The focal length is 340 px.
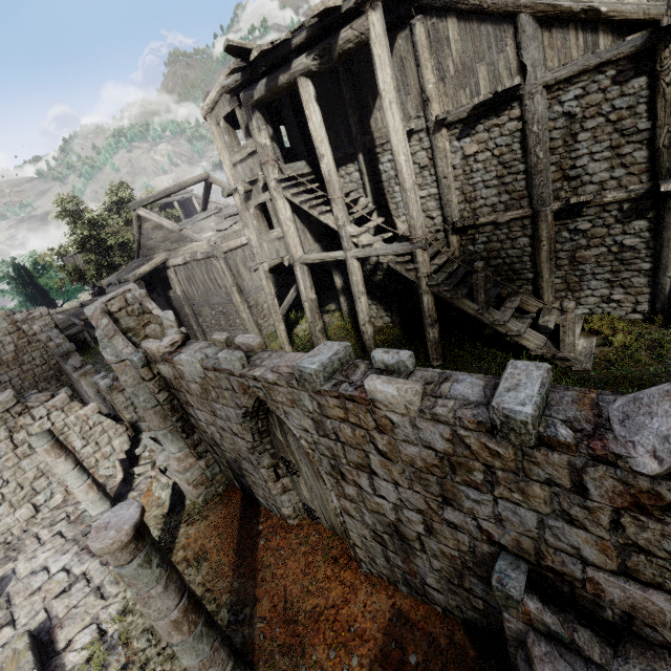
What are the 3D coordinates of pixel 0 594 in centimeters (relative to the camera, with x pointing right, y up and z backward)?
(-863, -668, -864)

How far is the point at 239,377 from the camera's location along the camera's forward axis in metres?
5.60

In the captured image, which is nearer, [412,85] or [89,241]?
[412,85]

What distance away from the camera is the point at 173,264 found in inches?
734

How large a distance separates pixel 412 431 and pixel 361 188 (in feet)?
33.2

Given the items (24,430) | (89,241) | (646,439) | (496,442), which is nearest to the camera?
(646,439)

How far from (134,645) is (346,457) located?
615cm

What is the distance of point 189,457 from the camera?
8.84 metres

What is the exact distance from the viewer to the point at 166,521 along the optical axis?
29.9 feet

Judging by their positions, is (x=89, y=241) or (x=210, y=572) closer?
(x=210, y=572)

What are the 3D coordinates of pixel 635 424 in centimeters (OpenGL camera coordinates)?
(220, -65, -245)

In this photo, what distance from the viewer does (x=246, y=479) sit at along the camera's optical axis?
807 centimetres

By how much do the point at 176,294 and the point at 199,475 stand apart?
1387cm

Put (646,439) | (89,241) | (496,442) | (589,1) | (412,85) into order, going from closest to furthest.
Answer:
1. (646,439)
2. (496,442)
3. (589,1)
4. (412,85)
5. (89,241)

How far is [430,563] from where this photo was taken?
4.73 meters

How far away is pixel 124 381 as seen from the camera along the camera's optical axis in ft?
25.9

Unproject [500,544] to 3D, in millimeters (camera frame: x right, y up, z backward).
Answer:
(1823, -2309, -3703)

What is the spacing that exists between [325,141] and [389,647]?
11067 millimetres

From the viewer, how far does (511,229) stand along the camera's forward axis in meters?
9.60

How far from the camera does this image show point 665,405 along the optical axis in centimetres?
233

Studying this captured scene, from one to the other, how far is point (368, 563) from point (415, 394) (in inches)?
166

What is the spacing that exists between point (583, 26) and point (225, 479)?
13.6m

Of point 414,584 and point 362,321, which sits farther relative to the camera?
point 362,321
